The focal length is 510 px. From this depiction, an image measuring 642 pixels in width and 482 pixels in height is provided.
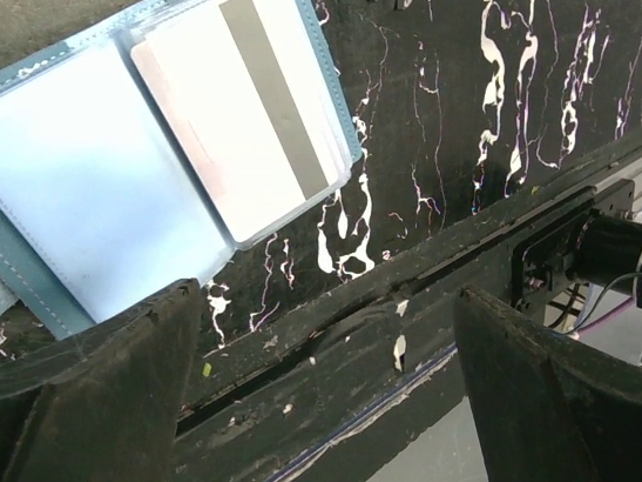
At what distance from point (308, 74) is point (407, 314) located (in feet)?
0.61

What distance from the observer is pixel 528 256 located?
0.40m

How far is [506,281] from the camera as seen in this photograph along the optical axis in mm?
406

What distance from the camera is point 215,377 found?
254mm

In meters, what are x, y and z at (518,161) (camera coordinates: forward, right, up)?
(0.366, 0.144, 0.058)

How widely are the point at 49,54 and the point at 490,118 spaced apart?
0.860ft

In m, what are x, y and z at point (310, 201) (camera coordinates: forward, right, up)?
(0.225, -0.004, 0.017)

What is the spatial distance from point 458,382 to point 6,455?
368 mm

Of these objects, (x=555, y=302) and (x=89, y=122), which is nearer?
(x=89, y=122)

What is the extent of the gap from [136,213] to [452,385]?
0.29 metres

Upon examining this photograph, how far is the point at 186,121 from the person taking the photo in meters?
0.18

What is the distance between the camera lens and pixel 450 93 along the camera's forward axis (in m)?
0.30

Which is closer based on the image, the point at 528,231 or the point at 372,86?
the point at 372,86

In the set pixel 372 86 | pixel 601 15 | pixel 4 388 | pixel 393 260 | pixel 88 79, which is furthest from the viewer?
pixel 601 15

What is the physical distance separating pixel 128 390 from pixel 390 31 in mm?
221

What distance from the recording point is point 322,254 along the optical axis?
0.27m

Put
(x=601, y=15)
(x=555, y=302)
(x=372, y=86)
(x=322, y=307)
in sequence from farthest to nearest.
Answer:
(x=555, y=302) → (x=601, y=15) → (x=322, y=307) → (x=372, y=86)

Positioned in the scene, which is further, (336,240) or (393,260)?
(393,260)

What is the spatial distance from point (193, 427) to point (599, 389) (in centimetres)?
22.0

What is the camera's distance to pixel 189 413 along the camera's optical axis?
9.85 inches

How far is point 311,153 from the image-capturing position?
0.709 feet

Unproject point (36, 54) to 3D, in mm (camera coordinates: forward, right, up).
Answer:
(156, -88, 57)

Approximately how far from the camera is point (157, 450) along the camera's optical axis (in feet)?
0.39
